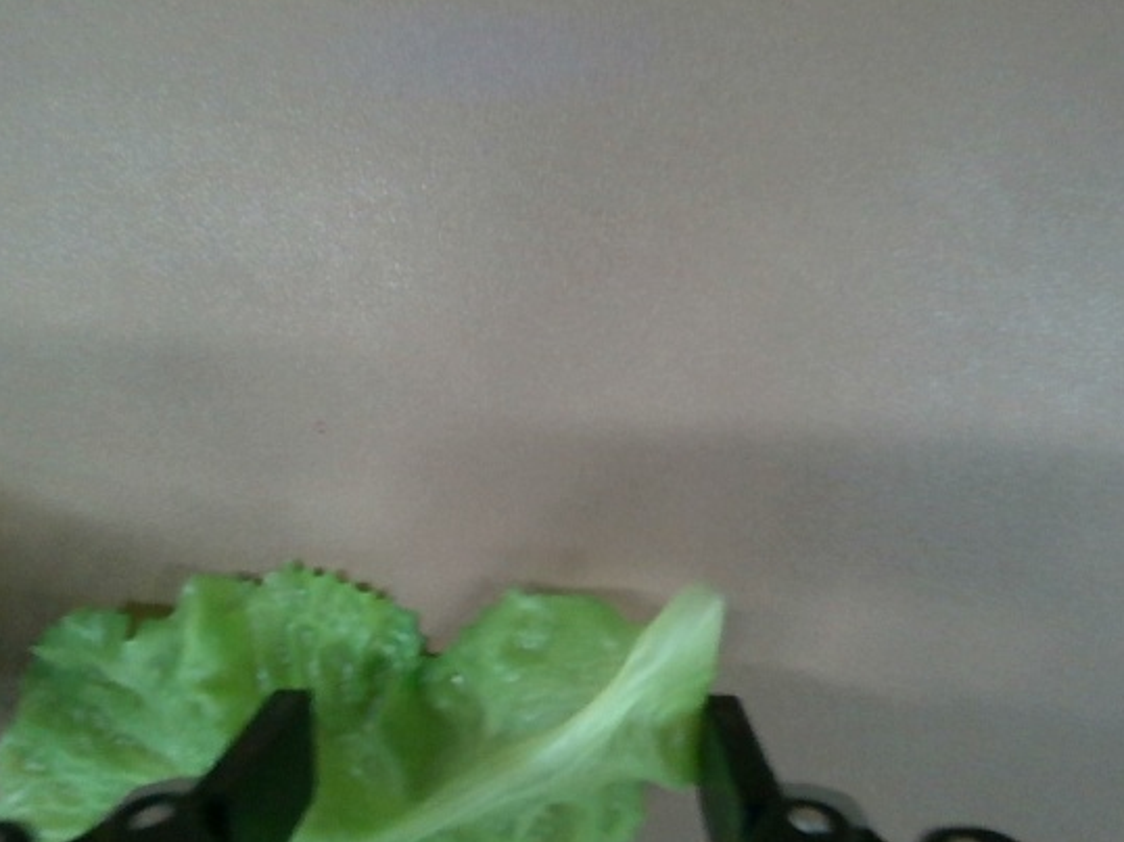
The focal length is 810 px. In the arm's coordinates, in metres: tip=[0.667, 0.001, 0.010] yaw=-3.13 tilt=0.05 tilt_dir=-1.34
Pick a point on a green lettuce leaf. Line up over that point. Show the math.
Green lettuce leaf: pixel (487, 763)
Going straight down, the gripper lands at: (512, 726)
Error right in the image ≈ -0.004 m
Error up in the image ≈ 0.001 m
Image right, in the arm's axes = (cos(yaw), sin(yaw)) = (cos(-3.13), sin(-3.13)) = (-1.000, -0.012)
Image up, in the arm's axes = (-sin(yaw), cos(yaw)) = (0.012, -1.000)
Move = error right * image right + error up * image up = -0.004 * (-1.000, -0.012) + 0.001 * (0.012, -1.000) = (0.004, -0.001) m
Target = tip + move = (0.667, 0.001) + (0.004, -0.001) = (0.671, 0.000) m
Length of the move = sqrt(0.004^2 + (-0.001)^2) = 0.004 m
Lined up already (within 0.02 m)? 0.004 < 0.02, so yes
